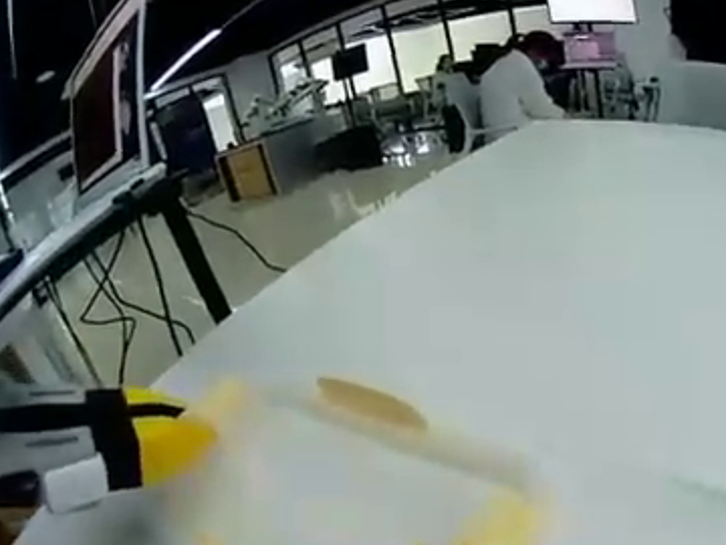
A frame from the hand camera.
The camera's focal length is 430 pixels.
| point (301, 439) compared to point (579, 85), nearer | point (301, 439) |
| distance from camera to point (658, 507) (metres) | 0.11 |
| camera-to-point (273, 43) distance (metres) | 5.11 |
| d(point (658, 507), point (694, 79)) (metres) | 0.92 |
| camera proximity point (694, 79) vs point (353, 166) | point (694, 79) |
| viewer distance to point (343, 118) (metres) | 4.46 |
